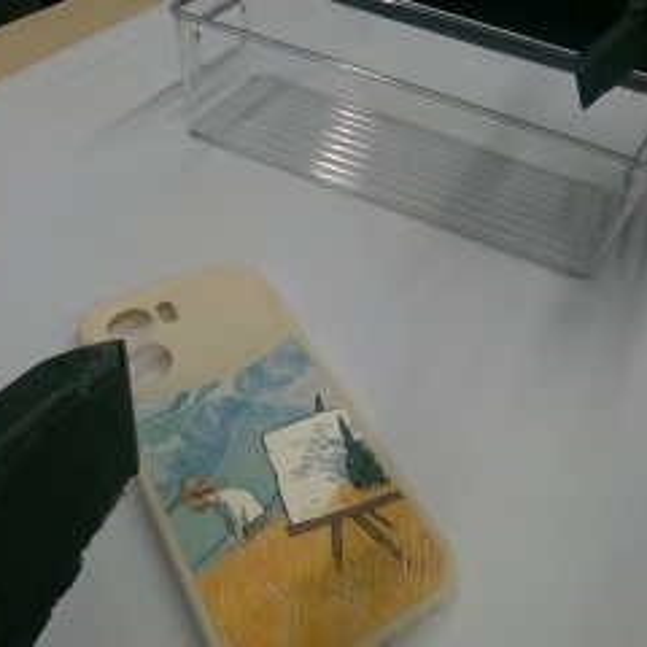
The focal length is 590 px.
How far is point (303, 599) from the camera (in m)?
0.181
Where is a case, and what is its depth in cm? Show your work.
Location: (265, 473)
Endpoints: (152, 513), (362, 422)
Size in pixels = sqrt((362 - 152)**2 + (513 - 422)**2) = 229 px
Real size ~ 8.1 cm
Distance from the camera = focal length * real size / size in pixels = 590 * 8.1 / 229 = 20.9 cm
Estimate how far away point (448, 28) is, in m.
0.401
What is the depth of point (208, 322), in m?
0.249
